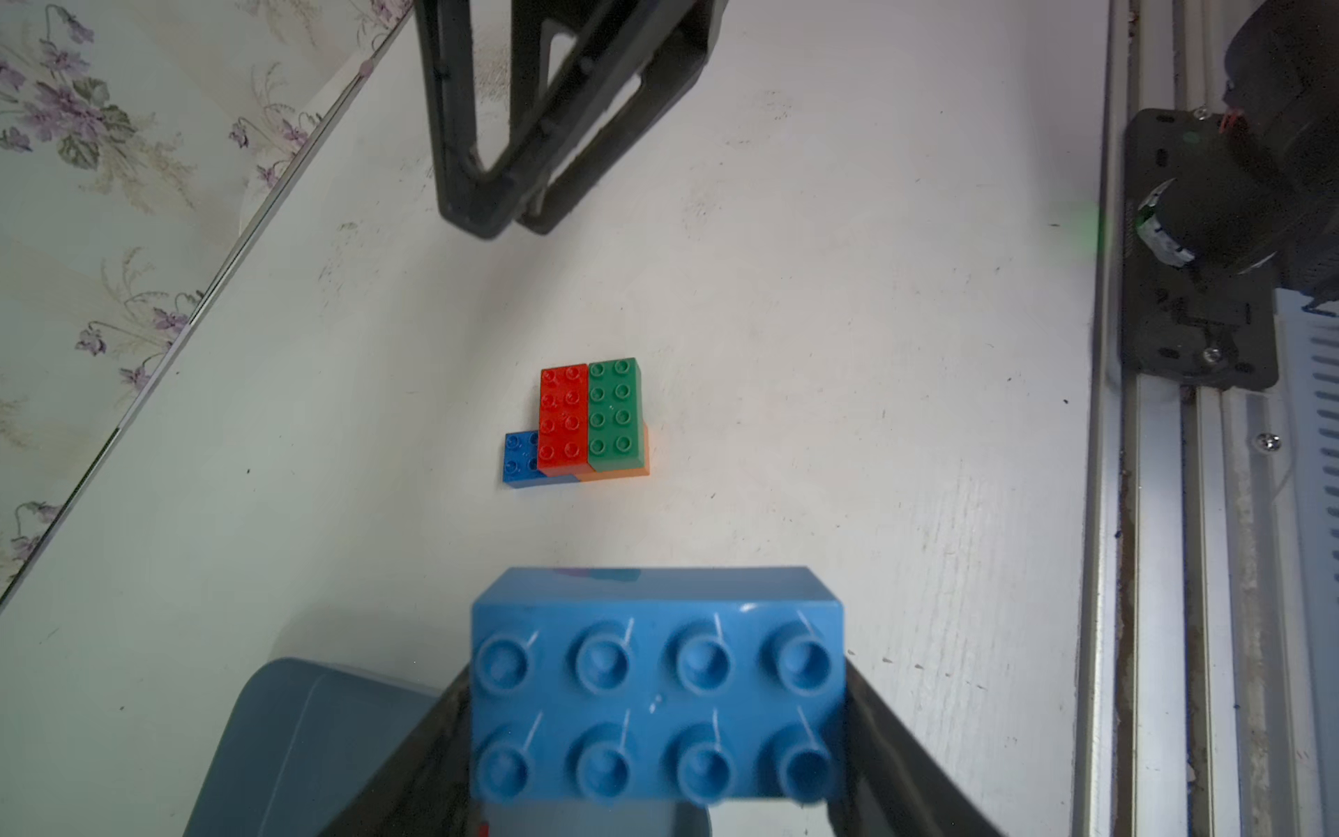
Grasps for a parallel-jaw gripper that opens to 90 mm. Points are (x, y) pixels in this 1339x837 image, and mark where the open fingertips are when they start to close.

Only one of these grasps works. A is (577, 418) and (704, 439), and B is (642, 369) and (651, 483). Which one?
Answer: B

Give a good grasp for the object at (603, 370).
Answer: [[621, 497], [655, 365]]

